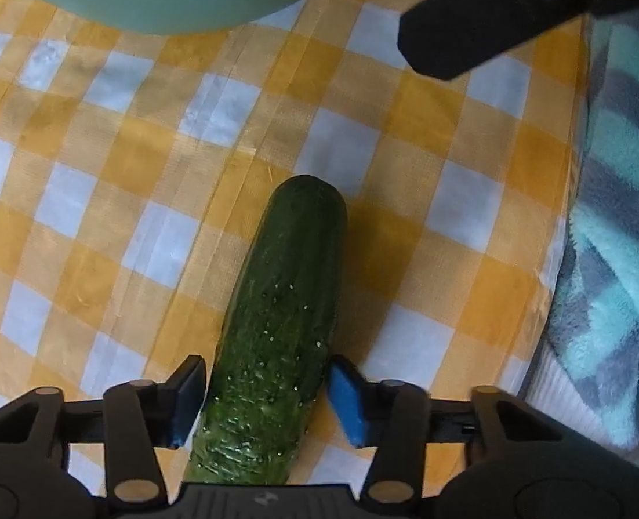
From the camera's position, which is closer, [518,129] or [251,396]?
[251,396]

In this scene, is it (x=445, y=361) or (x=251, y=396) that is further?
(x=445, y=361)

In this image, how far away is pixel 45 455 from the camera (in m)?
0.059

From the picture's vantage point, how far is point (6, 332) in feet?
0.573

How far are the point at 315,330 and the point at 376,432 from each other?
0.040m

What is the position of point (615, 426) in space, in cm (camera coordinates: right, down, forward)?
(12.6, 6.8, 13.9)

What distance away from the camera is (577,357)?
163 millimetres

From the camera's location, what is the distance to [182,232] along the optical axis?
17.4 cm

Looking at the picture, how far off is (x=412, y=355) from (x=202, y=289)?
8.9 cm

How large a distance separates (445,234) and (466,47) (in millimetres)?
97

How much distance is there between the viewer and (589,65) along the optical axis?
0.567 feet

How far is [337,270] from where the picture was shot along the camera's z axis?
0.470ft

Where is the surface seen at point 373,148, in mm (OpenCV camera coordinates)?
(23, -46, 174)

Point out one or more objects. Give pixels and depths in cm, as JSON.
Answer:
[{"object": "cucumber", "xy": [281, 333], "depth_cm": 13.0}, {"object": "checked cloth", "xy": [31, 200], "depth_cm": 17.8}]

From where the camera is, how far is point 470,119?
173 millimetres

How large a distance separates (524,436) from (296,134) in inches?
5.54

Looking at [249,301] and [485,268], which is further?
[485,268]

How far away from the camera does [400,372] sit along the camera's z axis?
16.8 cm
